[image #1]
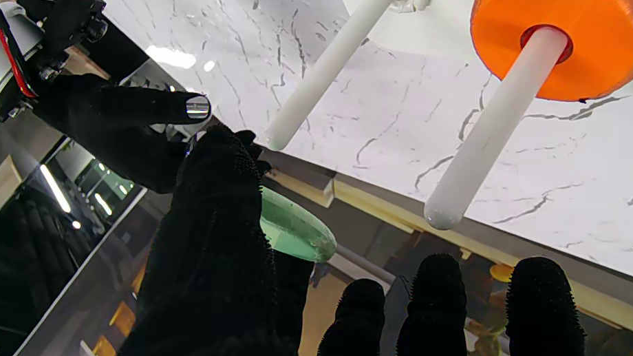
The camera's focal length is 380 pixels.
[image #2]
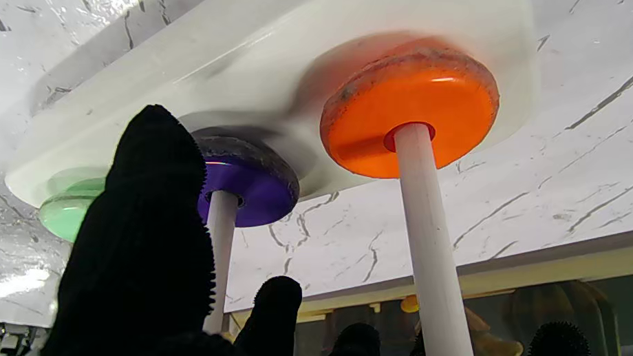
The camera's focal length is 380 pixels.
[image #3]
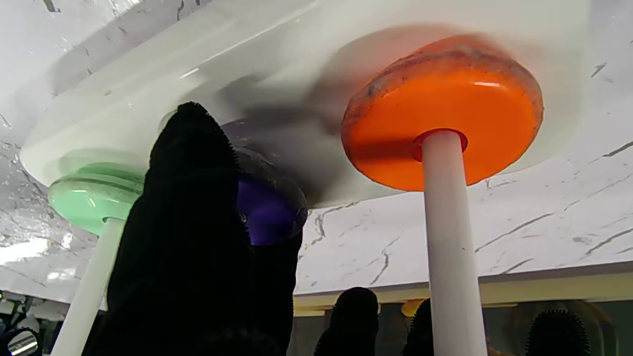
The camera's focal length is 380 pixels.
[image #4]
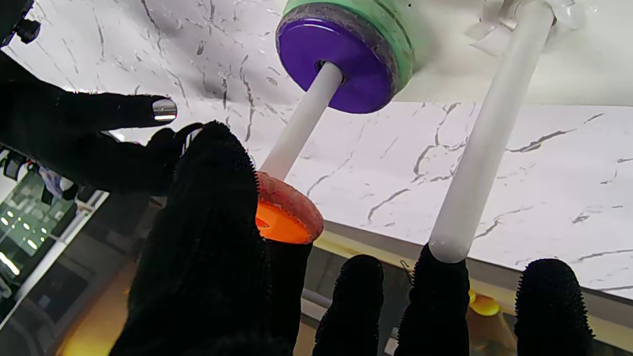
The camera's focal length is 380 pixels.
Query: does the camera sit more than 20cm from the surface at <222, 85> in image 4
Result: Yep
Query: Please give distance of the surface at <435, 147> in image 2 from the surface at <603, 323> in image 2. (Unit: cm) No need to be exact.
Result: 52
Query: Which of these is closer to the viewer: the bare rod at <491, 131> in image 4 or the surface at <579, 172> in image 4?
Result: bare rod at <491, 131> in image 4
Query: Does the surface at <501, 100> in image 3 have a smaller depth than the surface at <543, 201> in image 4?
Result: Yep
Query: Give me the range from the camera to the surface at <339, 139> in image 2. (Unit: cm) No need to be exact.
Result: 11
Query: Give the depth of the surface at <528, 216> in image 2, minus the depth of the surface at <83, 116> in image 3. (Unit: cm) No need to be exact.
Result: 13
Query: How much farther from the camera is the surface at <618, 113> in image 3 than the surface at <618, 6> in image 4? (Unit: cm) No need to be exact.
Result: 4
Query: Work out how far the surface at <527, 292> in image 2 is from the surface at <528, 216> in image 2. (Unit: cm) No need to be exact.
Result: 34
